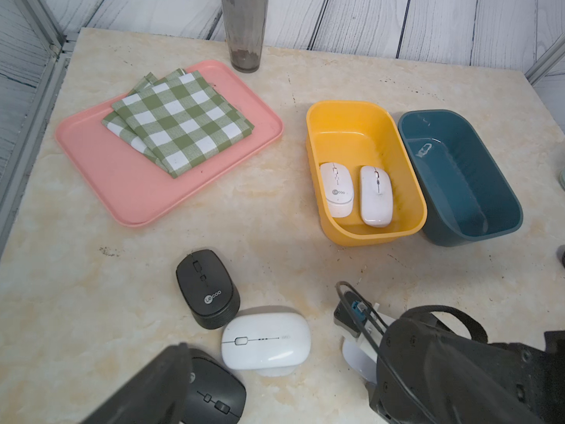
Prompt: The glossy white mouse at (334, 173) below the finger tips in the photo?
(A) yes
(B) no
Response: (B)

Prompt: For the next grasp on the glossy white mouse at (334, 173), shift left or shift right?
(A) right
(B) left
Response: (A)

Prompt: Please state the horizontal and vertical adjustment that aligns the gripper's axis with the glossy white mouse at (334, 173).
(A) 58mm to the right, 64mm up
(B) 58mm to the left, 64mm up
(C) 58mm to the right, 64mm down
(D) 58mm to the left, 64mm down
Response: (C)

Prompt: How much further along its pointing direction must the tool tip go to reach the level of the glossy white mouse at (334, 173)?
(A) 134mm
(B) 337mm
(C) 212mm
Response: (B)

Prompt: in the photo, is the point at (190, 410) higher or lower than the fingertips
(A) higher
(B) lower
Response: (B)

